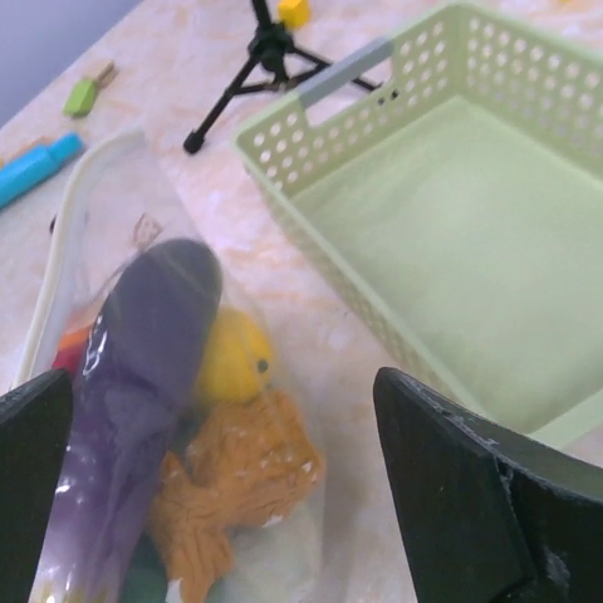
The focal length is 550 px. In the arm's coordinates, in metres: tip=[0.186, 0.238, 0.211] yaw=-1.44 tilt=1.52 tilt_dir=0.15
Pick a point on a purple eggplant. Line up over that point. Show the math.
Purple eggplant: at (138, 367)
Spot straight below the gripper: (339, 550)
Error right in the image ~ -0.048 m
Error up in the image ~ 0.034 m
Image right, in the arm's axes = (cos(yaw), sin(yaw)) = (cos(-1.44), sin(-1.44)) = (0.130, -0.991)
Image up, in the arm's axes = (-sin(yaw), cos(yaw)) = (0.991, 0.130)
Move = error right * image right + error up * image up = -0.048 * (0.130, -0.991) + 0.034 * (0.991, 0.130) = (0.027, 0.052) m
New position = tip + move = (0.186, 0.238) + (0.027, 0.052) = (0.213, 0.290) m
Distance to move = sqrt(0.027**2 + 0.052**2) = 0.059 m
Lined up before the move (within 0.02 m)? 0.059 >= 0.02, so no
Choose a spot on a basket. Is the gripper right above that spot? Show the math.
Basket: at (524, 206)
Spot straight below the gripper: (339, 550)
Error right in the image ~ 0.158 m
Error up in the image ~ 0.212 m
Image right, in the arm's axes = (cos(yaw), sin(yaw)) = (cos(-1.44), sin(-1.44)) = (0.130, -0.991)
Image up, in the arm's axes = (-sin(yaw), cos(yaw)) = (0.991, 0.130)
Move = error right * image right + error up * image up = 0.158 * (0.130, -0.991) + 0.212 * (0.991, 0.130) = (0.231, -0.129) m
New position = tip + move = (0.186, 0.238) + (0.231, -0.129) = (0.417, 0.109) m
Distance to move = sqrt(0.231**2 + (-0.129)**2) = 0.265 m
Lined up (within 0.02 m)? 0.265 >= 0.02, so no
